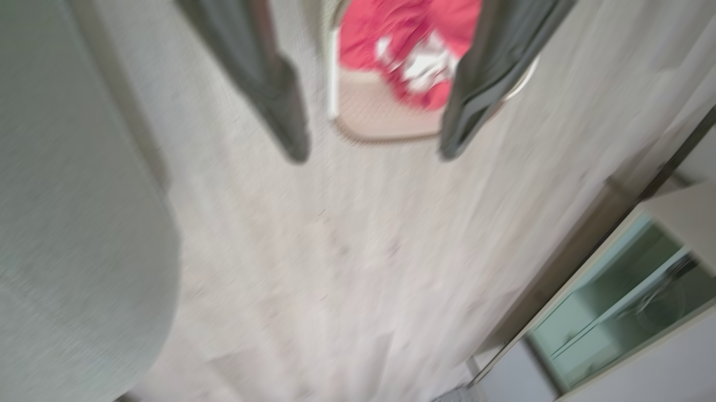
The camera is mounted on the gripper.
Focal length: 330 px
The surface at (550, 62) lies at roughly 701 millimeters from the camera.
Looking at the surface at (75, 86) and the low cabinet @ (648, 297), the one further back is the low cabinet @ (648, 297).
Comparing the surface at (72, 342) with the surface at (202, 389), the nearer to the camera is the surface at (72, 342).
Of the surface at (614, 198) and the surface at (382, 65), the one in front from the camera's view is the surface at (382, 65).
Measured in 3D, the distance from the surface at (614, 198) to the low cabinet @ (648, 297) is 420 millimeters.
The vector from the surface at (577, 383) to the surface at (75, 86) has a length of 1944 millimeters.
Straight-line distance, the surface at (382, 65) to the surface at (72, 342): 502 millimeters.
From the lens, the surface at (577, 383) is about 1427 millimeters away.
